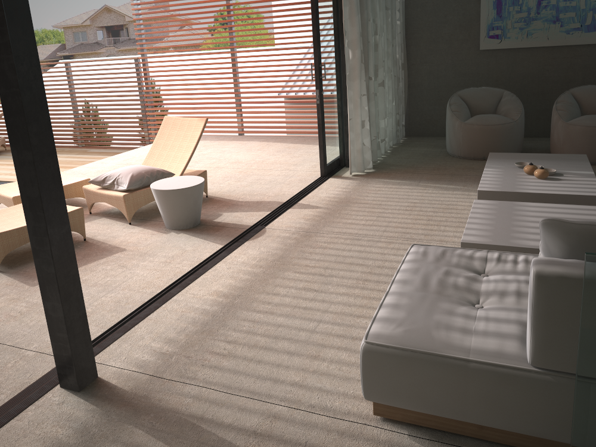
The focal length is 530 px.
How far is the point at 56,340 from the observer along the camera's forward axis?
8.13 ft

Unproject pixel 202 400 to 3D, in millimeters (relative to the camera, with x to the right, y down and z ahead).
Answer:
(-425, 781, 2418)

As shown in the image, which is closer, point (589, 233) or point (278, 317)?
point (589, 233)

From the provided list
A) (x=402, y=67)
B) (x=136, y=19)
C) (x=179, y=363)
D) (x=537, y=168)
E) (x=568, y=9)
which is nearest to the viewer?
(x=179, y=363)

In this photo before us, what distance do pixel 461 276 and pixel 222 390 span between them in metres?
1.21

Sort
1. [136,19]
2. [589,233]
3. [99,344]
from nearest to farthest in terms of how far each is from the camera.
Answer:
[589,233]
[99,344]
[136,19]

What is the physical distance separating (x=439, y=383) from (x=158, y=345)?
60.5 inches

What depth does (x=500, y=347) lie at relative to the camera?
6.46ft

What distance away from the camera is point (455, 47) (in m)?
7.25

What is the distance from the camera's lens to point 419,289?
2.40 m

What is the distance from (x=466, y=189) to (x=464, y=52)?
3004 millimetres

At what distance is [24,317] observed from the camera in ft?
10.8

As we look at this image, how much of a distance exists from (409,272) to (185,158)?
11.0ft

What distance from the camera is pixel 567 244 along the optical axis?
179cm

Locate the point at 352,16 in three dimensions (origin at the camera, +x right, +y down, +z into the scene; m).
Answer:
(0.58, -2.19, 5.42)

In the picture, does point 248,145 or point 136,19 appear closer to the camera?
point 248,145

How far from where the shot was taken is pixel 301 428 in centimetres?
221

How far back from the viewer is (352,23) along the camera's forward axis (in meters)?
5.44

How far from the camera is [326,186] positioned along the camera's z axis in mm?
5603

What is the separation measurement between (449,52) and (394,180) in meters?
2.80

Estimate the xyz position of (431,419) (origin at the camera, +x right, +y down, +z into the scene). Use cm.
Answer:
(52, 76, 212)

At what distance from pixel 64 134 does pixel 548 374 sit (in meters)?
10.9
